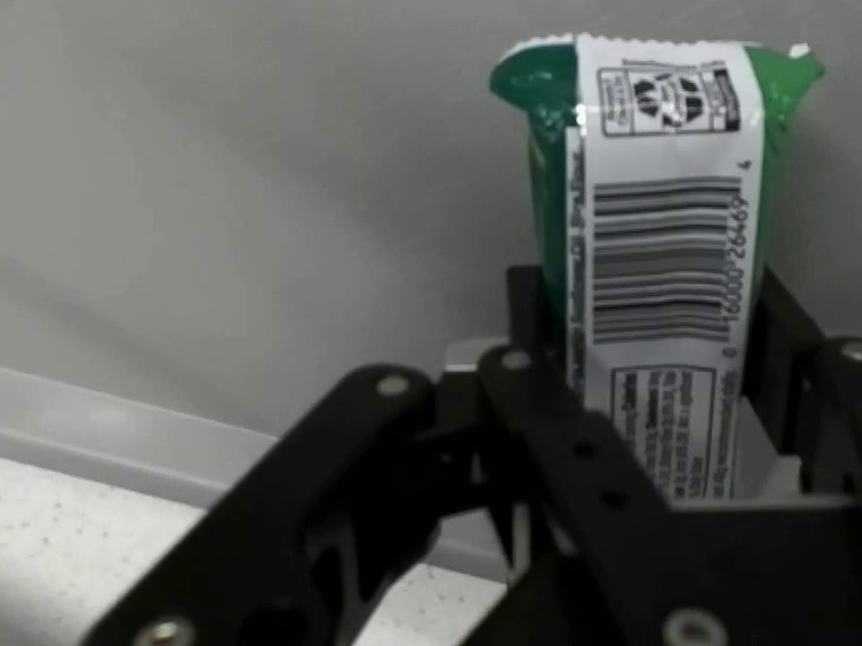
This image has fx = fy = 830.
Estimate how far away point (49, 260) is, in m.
0.23
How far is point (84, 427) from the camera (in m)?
0.25
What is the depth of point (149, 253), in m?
0.22
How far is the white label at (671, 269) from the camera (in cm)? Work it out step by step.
Physical size ~ 3.1 cm
Endpoints: (569, 265), (752, 273)
Size in pixels = sqrt((752 - 569)**2 + (273 - 265)**2) = 183 px
Depth = focal length * physical size / size in pixels = 830 * 3.1 / 183 = 14.1 cm
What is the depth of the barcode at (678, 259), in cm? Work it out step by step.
Physical size ~ 2.6 cm
Endpoints: (593, 259), (745, 259)
Size in pixels = 745 - 593 = 152 px
Depth = focal length * physical size / size in pixels = 830 * 2.6 / 152 = 14.2 cm
